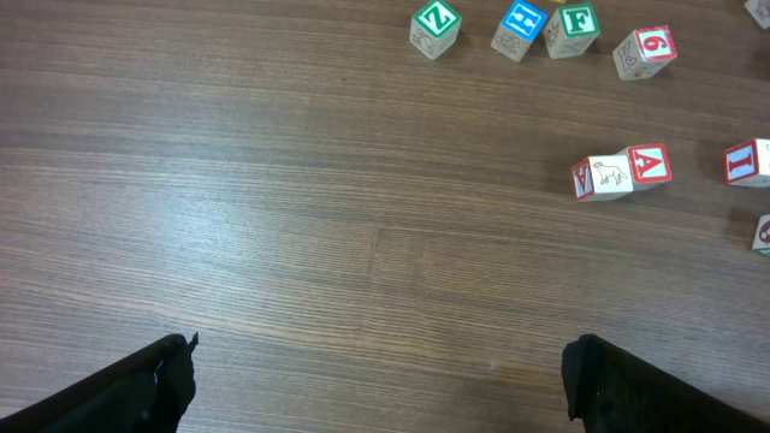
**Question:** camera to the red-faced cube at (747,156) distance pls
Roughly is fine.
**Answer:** 30 cm.

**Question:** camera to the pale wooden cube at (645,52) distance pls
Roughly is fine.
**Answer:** 31 cm.

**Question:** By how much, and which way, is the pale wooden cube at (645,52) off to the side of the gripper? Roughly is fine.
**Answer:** 21 cm right.

